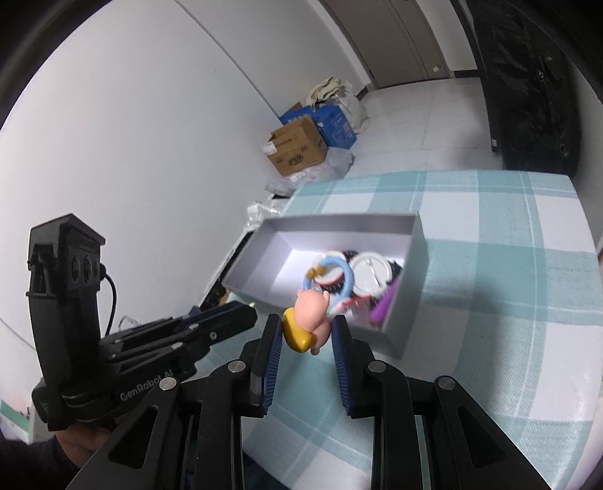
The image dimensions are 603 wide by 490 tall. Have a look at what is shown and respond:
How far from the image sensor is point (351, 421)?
14.8 cm

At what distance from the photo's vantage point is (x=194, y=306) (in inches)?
37.65

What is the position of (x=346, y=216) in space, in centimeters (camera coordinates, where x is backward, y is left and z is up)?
(-20.4, -3.4, 4.0)

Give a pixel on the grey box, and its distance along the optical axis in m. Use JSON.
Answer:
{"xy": [407, 302], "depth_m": 0.150}

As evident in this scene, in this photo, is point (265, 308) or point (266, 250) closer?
point (265, 308)

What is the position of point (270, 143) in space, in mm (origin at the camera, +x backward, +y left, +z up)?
(-1047, 188, 590)

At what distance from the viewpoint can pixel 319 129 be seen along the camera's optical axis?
1.140 metres

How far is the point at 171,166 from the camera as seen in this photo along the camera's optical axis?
832 mm

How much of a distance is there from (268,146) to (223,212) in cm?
40.2

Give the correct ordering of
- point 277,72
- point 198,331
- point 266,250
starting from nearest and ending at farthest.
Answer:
point 198,331 → point 266,250 → point 277,72

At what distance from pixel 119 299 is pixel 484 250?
3.696 feet

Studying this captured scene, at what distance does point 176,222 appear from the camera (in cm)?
90.7

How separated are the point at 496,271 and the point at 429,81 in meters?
2.365

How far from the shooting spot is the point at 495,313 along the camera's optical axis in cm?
13.5

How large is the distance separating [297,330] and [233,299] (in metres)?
0.226

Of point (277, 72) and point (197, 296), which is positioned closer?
point (197, 296)

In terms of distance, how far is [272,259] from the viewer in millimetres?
287

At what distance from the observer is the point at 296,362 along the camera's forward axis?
0.208 meters
